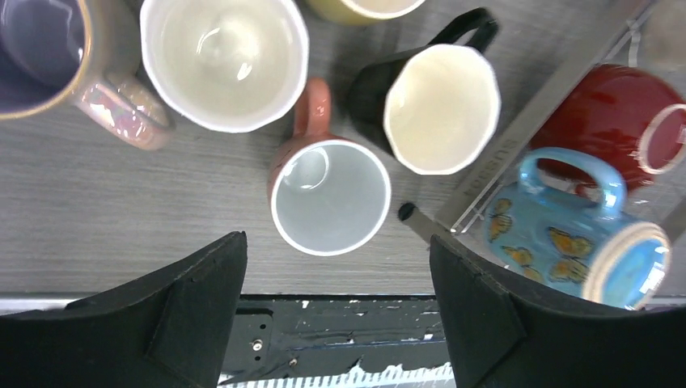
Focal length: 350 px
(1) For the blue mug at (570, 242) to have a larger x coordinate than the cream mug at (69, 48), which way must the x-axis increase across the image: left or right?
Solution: Right
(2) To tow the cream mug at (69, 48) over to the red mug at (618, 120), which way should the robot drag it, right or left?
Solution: Right
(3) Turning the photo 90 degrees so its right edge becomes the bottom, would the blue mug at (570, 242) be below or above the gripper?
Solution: Below
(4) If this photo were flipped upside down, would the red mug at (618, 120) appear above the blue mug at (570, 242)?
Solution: No
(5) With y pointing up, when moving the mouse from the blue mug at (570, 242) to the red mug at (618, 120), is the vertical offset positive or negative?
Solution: Positive
